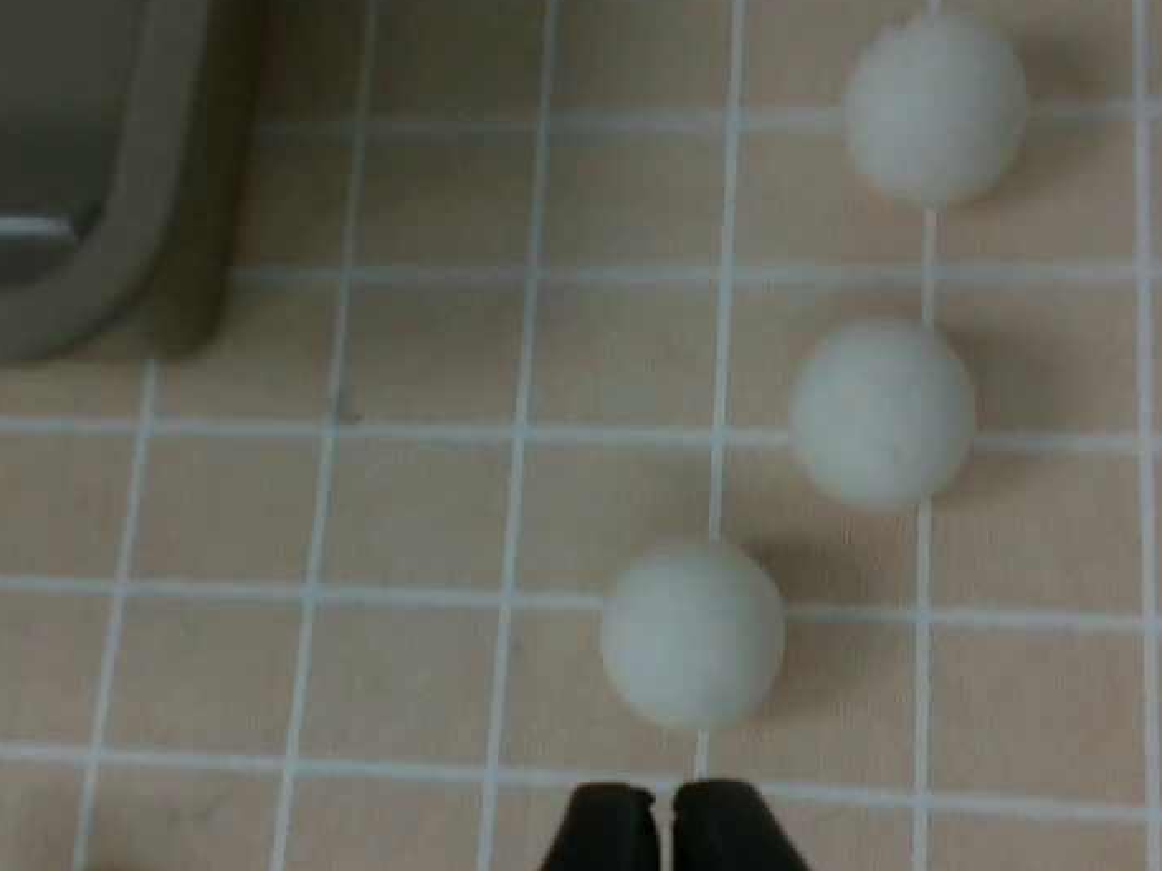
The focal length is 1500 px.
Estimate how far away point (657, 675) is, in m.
0.31
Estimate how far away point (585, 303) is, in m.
0.36
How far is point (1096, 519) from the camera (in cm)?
33.5
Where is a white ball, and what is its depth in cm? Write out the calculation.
Pixel: (933, 103)
Opposite edges: (936, 19), (936, 207)
Apparent span = 207 - 19 = 188 px
Actual span ≈ 4.0 cm
Depth = focal length · actual span / apparent span = 1500 · 4.0 / 188 = 31.9 cm
